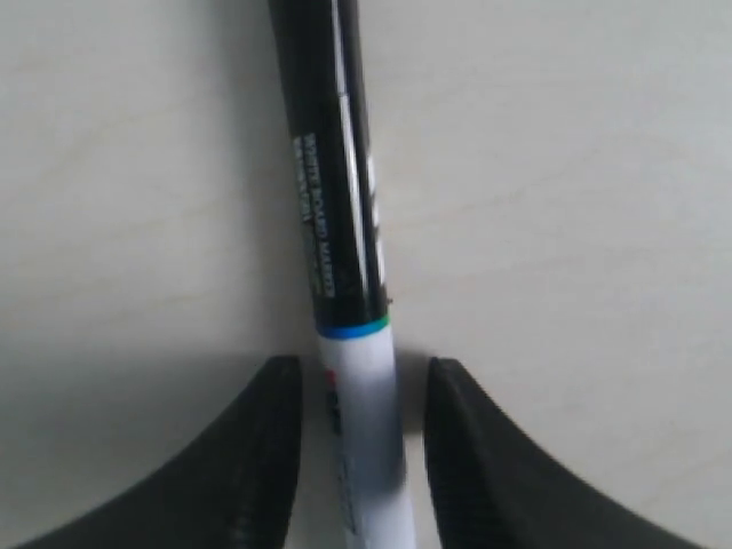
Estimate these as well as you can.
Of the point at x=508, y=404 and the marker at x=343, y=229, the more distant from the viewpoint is the point at x=508, y=404.
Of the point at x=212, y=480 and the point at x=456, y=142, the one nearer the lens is the point at x=212, y=480.
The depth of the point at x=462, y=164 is 0.111 metres.
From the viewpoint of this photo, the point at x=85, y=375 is 0.121 metres away.
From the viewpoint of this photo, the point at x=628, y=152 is 0.111 metres away.
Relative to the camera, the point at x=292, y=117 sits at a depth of 0.095 metres.
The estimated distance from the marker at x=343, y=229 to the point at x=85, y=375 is 0.069 metres.
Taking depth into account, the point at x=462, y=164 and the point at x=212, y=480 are 0.072 metres apart.
